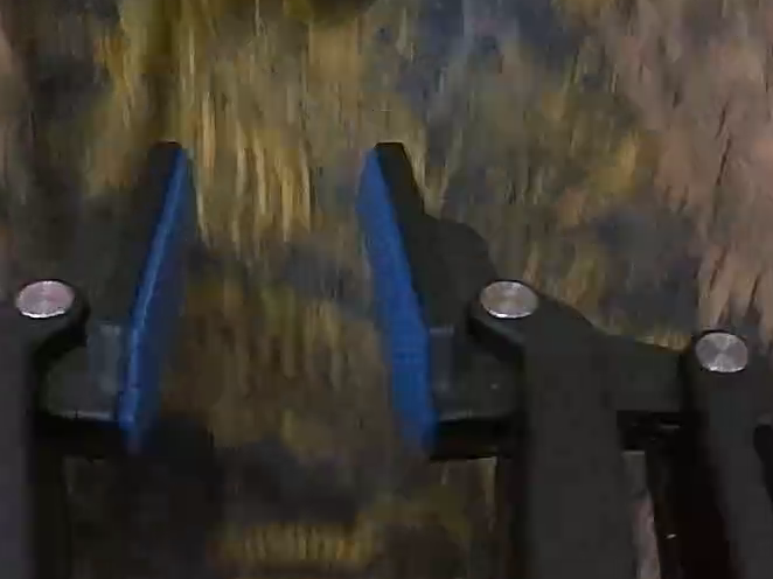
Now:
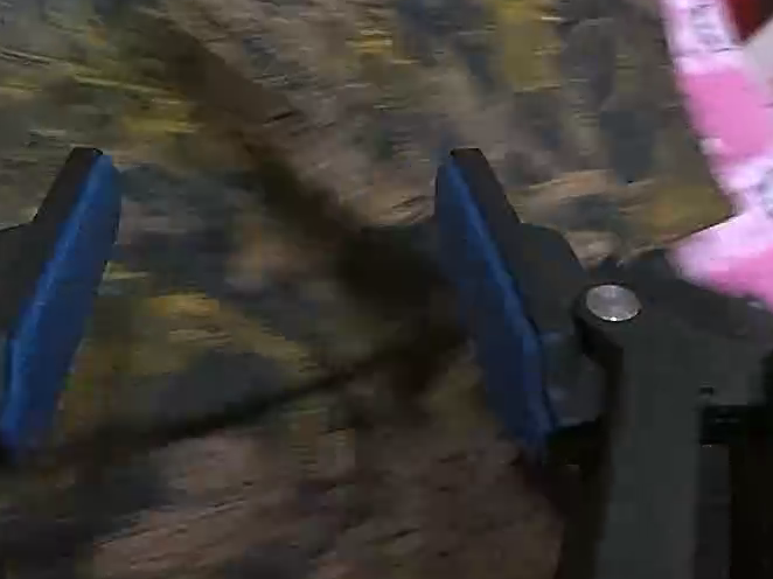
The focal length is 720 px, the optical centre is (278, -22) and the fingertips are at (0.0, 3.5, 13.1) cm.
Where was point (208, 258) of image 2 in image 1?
[684, 298]
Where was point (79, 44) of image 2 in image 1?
[527, 98]
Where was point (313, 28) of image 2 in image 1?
[739, 55]
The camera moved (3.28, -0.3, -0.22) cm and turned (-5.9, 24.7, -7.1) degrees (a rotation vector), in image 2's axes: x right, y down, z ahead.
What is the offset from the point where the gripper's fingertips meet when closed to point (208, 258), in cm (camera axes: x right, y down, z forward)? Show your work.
Match in image 1: (684, 298)
Lens distortion: too large to triangulate
Depth: about 17.2 cm
Right of the camera: about -1.8 cm
Down from the camera: about 7.1 cm
From the fingertips = (right, down, depth) - fingertips = (-1.8, 7.1, 17.2) - (0.0, 3.5, 13.1) = (-1.8, 3.6, 4.1) cm
Between the fingers? no
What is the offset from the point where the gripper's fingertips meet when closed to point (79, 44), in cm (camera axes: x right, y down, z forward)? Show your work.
Match in image 1: (527, 98)
Lens distortion: too large to triangulate
Depth: about 17.7 cm
Right of the camera = (x - centre x) * depth / focal length = (79 - 278) * 17.7 / 720 = -4.9 cm
Down from the camera = (y - centre y) * depth / focal length = (44 - (-22)) * 17.7 / 720 = 1.6 cm
From the fingertips = (right, down, depth) - fingertips = (-4.9, 1.6, 17.7) - (0.0, 3.5, 13.1) = (-4.9, -1.9, 4.6) cm
Between the fingers? no
